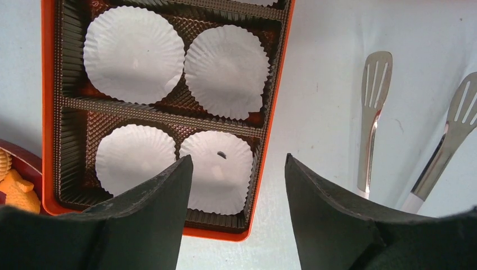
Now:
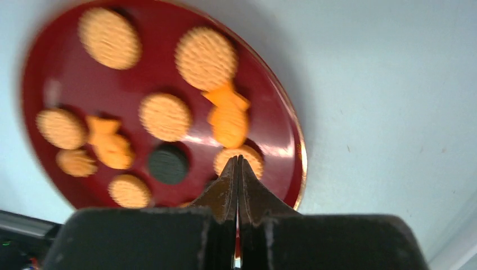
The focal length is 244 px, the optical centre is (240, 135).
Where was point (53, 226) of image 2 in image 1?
out of view
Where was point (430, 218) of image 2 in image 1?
hidden
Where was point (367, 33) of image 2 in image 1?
[227, 82]
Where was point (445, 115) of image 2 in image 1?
[301, 123]
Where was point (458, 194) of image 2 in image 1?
[341, 179]
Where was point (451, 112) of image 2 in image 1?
[303, 120]
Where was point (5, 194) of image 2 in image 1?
out of view
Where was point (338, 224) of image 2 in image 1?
on the gripper
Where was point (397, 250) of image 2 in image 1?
on the gripper
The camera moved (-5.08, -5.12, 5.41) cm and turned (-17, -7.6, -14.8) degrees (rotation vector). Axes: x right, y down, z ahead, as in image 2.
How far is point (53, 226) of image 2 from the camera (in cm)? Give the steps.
In image 1: out of view, so can't triangulate
Depth by eye ≈ 39.0 cm
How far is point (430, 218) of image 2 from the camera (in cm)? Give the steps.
In image 1: hidden, so can't triangulate
Depth by eye ≈ 23.7 cm
